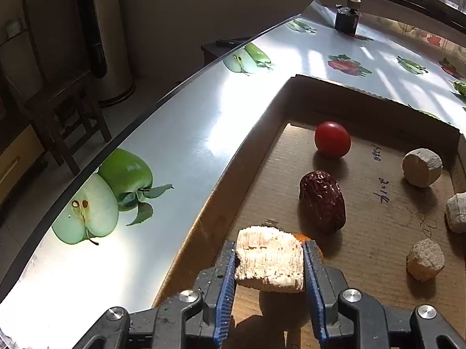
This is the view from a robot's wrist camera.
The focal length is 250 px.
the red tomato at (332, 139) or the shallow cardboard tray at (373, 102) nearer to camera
The red tomato.
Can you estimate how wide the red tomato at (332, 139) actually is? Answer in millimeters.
32 mm.
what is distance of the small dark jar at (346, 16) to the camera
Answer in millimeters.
496 mm.
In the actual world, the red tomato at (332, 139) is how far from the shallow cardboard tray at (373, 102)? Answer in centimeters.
8.2 cm.
